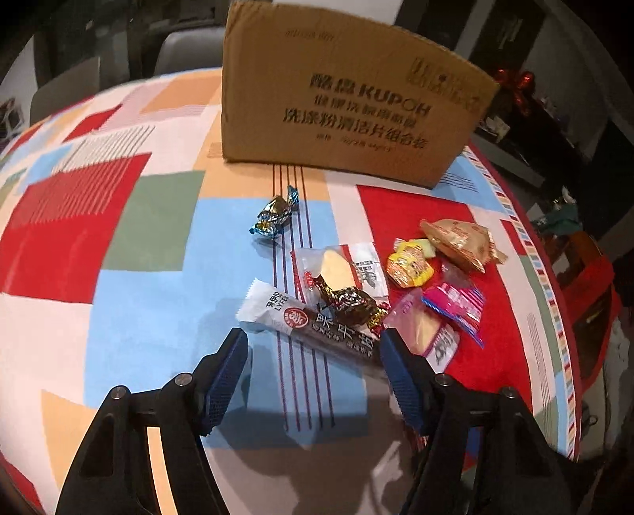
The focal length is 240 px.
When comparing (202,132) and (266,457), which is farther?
(202,132)

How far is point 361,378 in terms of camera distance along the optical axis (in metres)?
0.136

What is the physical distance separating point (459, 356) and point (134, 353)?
0.225 metres

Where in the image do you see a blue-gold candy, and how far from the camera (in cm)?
(275, 216), 16.1 cm

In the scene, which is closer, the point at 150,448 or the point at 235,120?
the point at 150,448

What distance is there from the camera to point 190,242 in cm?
15.7

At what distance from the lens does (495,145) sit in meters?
1.680

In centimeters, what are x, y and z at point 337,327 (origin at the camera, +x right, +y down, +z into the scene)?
(1.3, 3.2, 13.3)

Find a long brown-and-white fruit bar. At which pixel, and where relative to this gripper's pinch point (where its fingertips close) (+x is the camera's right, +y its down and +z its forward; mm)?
[317, 329], offset (2, -2, -2)

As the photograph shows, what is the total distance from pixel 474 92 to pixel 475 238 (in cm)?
13.2

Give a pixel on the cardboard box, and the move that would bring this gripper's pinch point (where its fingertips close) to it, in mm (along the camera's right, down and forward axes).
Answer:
[349,99], offset (28, -167, 25)

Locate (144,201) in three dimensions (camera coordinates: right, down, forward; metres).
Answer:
(-0.145, -0.058, 0.166)

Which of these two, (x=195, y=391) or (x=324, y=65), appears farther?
(x=324, y=65)

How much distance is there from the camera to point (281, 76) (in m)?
0.136

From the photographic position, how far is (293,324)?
126mm

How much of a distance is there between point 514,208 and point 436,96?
0.288m

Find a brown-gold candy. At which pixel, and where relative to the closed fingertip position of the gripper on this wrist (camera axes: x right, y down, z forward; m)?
(349, 303), offset (0.020, -0.015, 0.008)

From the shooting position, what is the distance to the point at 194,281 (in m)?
0.144

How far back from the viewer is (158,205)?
6.55 inches

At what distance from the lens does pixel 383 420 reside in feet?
0.407

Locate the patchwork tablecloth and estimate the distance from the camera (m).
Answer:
(151,277), 0.138 m

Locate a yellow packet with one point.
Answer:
[410,264]

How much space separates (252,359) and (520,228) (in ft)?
1.321
